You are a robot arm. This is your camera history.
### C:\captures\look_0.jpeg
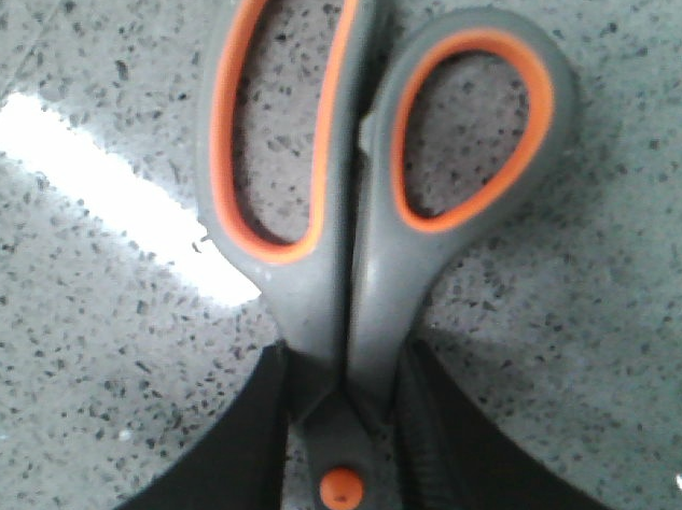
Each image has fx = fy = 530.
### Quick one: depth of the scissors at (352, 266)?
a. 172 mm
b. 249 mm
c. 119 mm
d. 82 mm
c. 119 mm

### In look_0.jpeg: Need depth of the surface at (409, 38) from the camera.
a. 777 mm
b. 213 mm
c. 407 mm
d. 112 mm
d. 112 mm

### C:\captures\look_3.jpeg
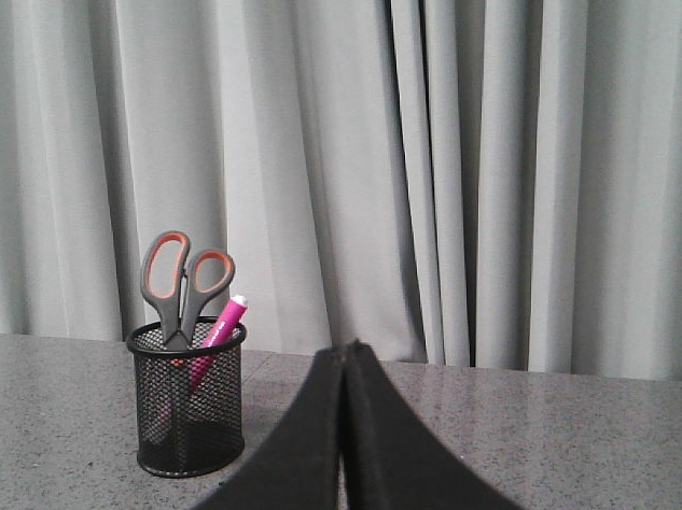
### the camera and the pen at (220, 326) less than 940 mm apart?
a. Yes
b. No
a. Yes

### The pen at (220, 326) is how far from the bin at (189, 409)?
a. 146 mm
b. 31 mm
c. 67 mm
c. 67 mm

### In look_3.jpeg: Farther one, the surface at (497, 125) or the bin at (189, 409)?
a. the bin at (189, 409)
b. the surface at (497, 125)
b. the surface at (497, 125)

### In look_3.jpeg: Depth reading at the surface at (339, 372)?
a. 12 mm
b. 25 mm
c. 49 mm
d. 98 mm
d. 98 mm

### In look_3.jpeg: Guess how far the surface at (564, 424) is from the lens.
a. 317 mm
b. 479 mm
b. 479 mm

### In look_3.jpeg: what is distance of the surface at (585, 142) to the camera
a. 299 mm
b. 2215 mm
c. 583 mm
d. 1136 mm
c. 583 mm

